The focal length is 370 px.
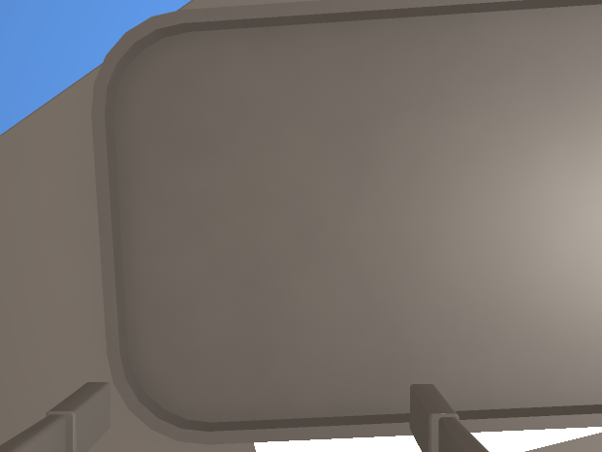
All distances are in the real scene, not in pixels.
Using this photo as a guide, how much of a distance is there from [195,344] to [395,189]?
13.4 centimetres

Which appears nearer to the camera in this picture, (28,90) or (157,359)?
(157,359)

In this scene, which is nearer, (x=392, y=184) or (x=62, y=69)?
(x=392, y=184)

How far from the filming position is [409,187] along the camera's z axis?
0.20 meters

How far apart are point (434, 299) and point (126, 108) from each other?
0.19 meters

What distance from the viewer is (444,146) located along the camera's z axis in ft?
0.64

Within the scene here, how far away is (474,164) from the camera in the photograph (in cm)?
19.5

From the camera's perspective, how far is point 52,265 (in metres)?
0.21

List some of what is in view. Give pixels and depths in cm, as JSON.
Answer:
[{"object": "tray", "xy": [359, 214], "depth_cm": 19.7}]

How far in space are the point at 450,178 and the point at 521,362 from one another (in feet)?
0.34

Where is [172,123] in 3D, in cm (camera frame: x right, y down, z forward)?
(-6.8, -5.4, 19.8)

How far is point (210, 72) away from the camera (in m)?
0.20

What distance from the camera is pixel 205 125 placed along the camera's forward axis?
0.20 m

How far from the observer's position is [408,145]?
7.70 inches

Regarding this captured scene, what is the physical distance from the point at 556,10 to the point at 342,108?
121 millimetres

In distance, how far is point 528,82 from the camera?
194mm

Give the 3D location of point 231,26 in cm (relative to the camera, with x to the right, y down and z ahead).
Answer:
(-3.6, -10.4, 19.5)
